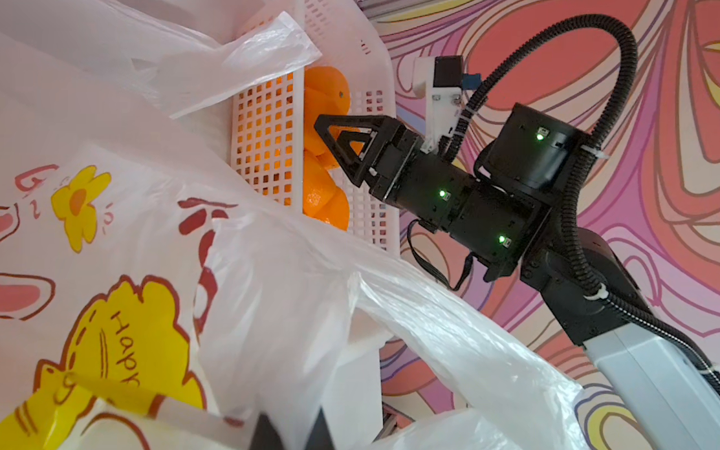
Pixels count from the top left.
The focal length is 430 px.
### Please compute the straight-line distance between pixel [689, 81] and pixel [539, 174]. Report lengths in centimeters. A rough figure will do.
47

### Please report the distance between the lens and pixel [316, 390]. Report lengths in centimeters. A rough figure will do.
9

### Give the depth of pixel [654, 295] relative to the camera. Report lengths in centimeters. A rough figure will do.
71

